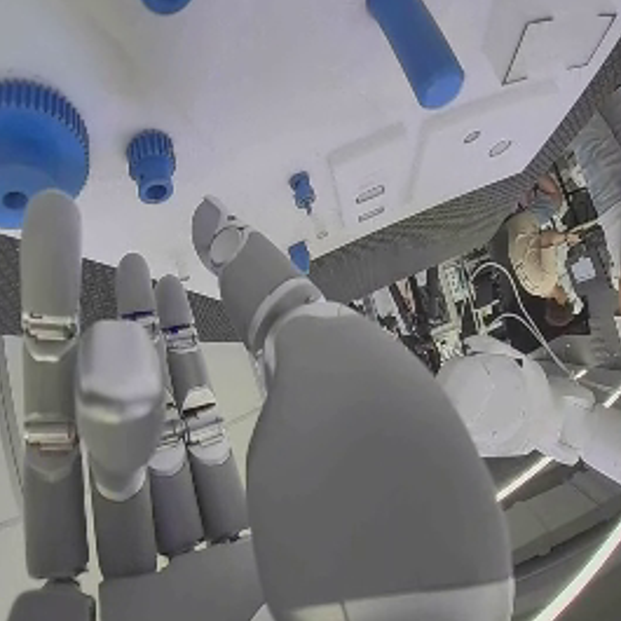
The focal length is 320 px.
[request] How far into the scene is the surface at (434, 190), counting from the camera? I need it in cm. Number only.
[reply] 30.0
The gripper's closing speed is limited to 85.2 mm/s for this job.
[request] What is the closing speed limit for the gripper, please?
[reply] 85.2 mm/s
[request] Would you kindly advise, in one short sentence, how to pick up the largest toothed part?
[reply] Grip it gently by opposite sides of its rim and lift it straight away from the surface.
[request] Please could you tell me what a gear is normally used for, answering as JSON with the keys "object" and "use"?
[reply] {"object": "gear", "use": "transmitting rotation and torque between moving parts"}
[request] Work out which of the surface at (251, 120) and the small blue gear near (151, 158) is closer to the camera.
[reply] small blue gear near (151, 158)
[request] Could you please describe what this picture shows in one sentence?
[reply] A grey robotic hand is held near a white surface with several blue parts on it, while a cluttered workspace with a person can be seen in the background.
[request] So how far away from us is the large blue gear near (15, 148) in this picture? I need it in cm. Number only.
[reply] 7.3
